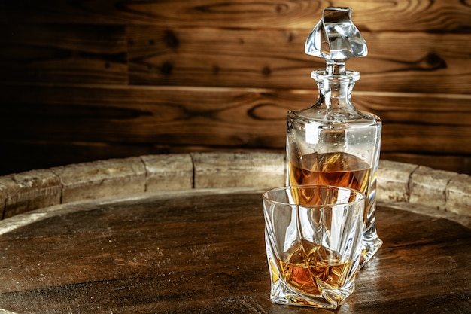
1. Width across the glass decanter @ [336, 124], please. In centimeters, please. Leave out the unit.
9.3
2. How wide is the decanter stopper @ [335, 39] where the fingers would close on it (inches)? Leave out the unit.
2.6
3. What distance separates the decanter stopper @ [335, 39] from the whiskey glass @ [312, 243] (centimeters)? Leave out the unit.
21.8
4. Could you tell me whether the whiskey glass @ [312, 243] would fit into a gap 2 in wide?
no
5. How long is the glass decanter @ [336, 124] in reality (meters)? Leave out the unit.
0.265
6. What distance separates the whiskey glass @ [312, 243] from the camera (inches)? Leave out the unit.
36.3
